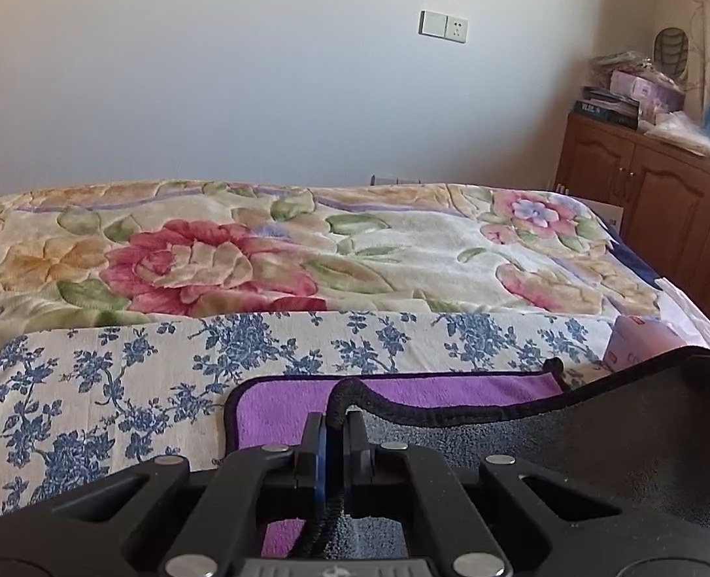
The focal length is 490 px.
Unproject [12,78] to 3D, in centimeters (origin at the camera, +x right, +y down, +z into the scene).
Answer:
(-107.0, -68.0, 114.9)

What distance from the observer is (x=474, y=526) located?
2.70 inches

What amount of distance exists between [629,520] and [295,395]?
296 mm

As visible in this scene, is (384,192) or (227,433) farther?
(384,192)

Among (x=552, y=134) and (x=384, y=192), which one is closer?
(x=384, y=192)

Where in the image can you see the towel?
(401, 395)

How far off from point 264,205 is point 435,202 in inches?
12.08

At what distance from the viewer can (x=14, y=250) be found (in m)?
0.526

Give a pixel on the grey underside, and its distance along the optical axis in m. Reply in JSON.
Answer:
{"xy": [627, 447], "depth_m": 0.203}

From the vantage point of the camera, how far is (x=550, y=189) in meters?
1.785

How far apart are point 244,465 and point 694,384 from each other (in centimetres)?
24.2

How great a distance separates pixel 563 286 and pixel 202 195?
1.846ft

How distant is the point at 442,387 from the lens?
14.75 inches

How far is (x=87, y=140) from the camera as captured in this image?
1.323 meters

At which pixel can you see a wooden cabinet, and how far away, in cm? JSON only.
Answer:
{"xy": [692, 211], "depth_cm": 115.1}

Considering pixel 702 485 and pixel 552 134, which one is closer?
pixel 702 485

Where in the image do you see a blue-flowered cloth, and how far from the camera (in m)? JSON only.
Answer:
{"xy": [124, 369], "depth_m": 0.345}

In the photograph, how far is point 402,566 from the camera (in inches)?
2.33

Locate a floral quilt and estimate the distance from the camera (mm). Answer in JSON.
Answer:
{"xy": [202, 257], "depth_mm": 591}

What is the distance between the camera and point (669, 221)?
124.3 cm

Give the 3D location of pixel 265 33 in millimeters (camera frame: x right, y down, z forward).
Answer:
(-267, -781, 1322)

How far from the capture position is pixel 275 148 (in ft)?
4.926
